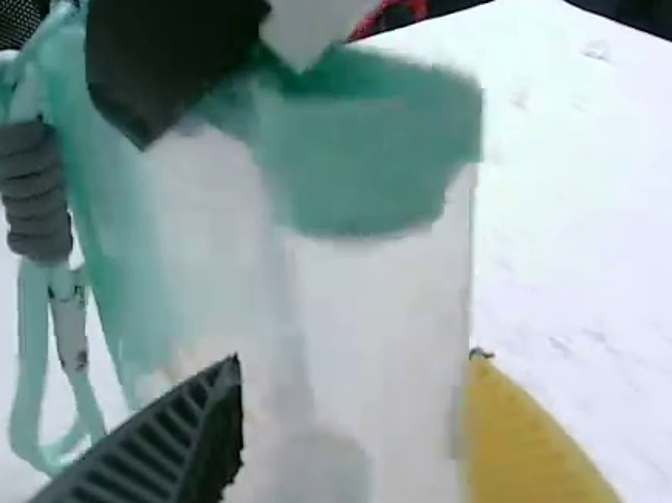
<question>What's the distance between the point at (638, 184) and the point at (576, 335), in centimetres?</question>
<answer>About 14 cm.</answer>
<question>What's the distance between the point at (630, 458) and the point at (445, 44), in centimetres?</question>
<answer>About 40 cm.</answer>
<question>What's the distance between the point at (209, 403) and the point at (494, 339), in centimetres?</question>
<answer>About 25 cm.</answer>
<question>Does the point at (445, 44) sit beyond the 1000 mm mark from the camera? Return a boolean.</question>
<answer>false</answer>
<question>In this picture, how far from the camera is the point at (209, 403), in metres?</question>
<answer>I'd say 0.12 m.</answer>
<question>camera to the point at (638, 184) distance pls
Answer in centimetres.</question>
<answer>I'd say 44 cm.</answer>
